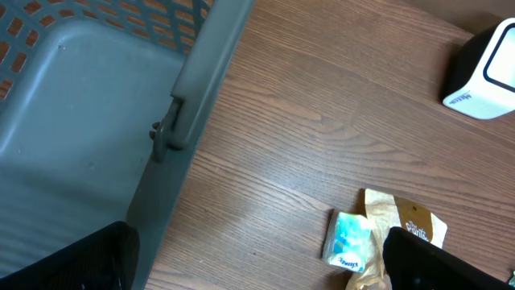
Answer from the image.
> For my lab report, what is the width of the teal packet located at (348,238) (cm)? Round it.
around 6 centimetres
